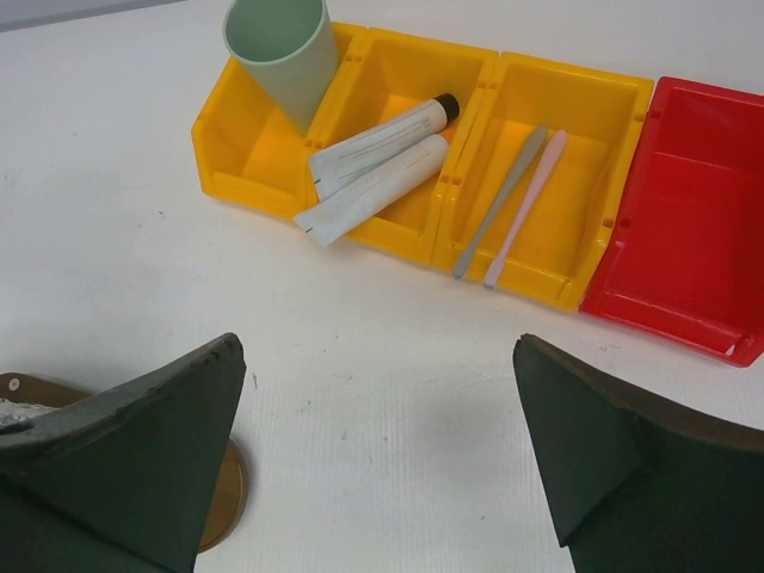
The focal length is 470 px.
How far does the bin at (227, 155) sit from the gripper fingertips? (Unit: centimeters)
About 37.3 centimetres from the bin at (227, 155).
